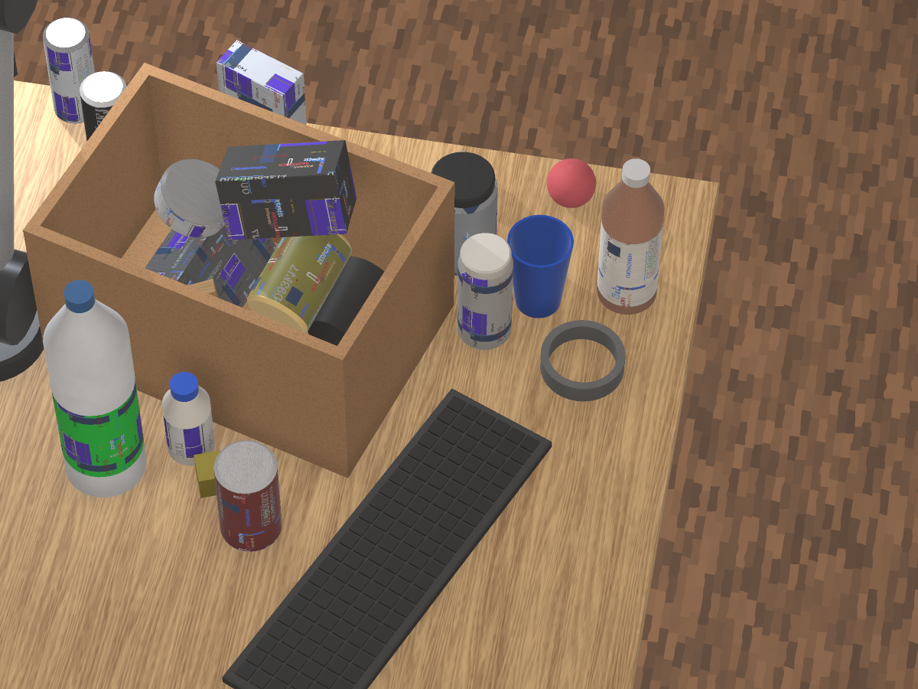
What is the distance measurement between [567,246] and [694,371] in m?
1.193

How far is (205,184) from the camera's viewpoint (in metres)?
3.410

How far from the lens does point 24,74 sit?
4946mm

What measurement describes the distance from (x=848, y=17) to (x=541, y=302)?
1708 millimetres

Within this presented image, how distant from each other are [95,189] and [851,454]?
1519mm

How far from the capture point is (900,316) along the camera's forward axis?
184.06 inches

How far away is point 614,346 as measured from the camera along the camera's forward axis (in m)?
3.458

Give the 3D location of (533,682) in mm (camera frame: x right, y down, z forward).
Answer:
(77, 349, 3232)

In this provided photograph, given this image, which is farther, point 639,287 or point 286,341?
point 639,287

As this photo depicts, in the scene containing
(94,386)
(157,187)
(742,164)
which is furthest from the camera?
(742,164)

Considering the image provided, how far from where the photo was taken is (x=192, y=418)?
10.890 ft

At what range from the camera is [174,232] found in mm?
3465

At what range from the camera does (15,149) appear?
3.644m

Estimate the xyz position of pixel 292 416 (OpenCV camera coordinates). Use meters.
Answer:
(-0.178, 0.077, 3.333)

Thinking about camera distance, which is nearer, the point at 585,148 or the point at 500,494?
the point at 500,494

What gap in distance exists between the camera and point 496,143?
4868 mm

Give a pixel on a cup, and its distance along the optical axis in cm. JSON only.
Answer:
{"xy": [539, 263], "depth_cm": 350.7}

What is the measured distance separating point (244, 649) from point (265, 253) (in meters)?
0.489

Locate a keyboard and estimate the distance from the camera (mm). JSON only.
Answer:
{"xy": [393, 553], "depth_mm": 3306}
